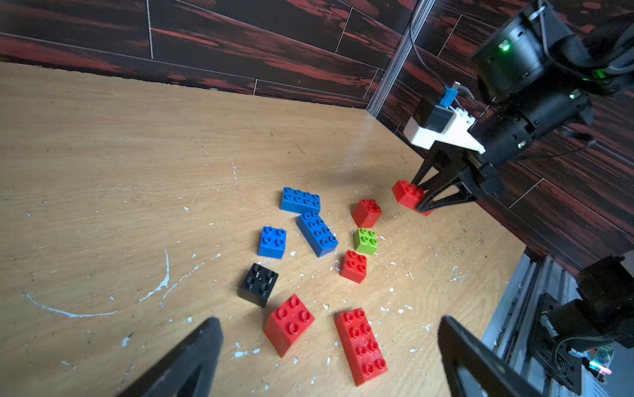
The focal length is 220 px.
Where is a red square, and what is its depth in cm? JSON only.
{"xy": [355, 261], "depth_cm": 31.1}
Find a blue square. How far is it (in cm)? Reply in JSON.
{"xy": [274, 236], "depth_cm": 28.5}
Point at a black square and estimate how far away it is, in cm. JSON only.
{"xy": [261, 279], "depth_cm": 24.1}
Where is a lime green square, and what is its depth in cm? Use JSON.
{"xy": [366, 244], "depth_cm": 34.2}
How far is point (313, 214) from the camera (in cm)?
33.5
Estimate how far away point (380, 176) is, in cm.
55.4
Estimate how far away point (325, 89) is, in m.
0.744
